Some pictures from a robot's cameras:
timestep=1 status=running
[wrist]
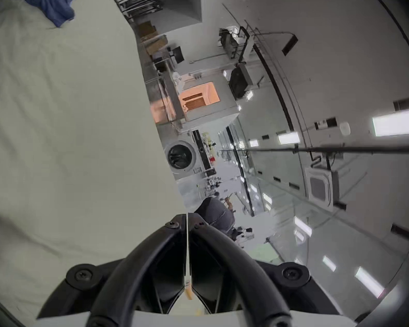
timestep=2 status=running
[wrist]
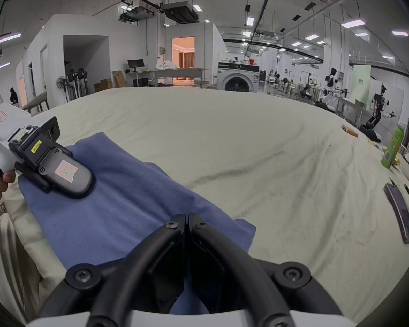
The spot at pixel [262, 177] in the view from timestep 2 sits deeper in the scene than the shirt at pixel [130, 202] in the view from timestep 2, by 0.08 metres.
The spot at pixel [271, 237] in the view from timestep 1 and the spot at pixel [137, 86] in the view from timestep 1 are 9.17 metres apart.
